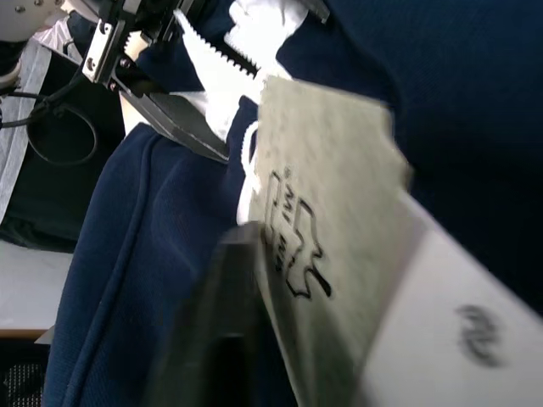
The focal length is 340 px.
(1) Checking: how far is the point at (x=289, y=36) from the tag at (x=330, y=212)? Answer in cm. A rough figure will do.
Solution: 10cm
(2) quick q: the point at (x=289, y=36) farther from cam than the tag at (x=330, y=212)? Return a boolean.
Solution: true
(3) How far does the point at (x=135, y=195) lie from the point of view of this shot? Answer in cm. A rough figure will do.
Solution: 14cm
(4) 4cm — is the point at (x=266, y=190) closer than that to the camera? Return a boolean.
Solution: false
